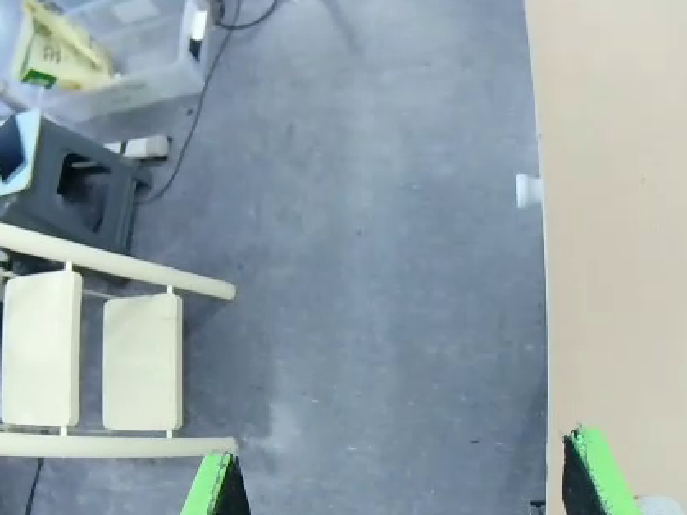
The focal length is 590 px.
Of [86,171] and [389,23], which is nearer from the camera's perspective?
[389,23]

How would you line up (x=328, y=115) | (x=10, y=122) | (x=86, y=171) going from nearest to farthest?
(x=10, y=122) < (x=328, y=115) < (x=86, y=171)

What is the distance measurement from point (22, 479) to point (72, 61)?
1.244 m

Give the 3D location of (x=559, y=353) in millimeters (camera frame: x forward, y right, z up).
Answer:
(385, 148, -65)

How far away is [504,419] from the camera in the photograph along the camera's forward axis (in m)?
1.167

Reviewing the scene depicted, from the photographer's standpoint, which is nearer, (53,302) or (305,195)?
(53,302)

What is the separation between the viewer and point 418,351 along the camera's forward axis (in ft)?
4.128

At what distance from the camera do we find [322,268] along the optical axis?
1.379 meters

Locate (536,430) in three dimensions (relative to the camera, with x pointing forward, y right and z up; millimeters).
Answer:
(1139, 396, -353)

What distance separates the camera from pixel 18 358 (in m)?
1.079

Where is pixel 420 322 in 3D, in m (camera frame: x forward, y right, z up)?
(1.275, 0.167, -0.140)

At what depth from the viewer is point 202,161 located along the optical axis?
61.76 inches

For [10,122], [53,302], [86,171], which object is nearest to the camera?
[53,302]

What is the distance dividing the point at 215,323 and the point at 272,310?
154 millimetres

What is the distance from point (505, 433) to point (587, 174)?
873 millimetres

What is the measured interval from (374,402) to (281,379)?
0.226 m

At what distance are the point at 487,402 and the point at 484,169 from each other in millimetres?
527

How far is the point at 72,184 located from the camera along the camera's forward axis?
166.7cm

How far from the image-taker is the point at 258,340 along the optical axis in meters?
1.376

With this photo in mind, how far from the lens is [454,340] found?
1243 mm

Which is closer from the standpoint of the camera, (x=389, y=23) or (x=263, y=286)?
(x=263, y=286)

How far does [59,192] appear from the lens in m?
1.686

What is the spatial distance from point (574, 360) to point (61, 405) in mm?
972
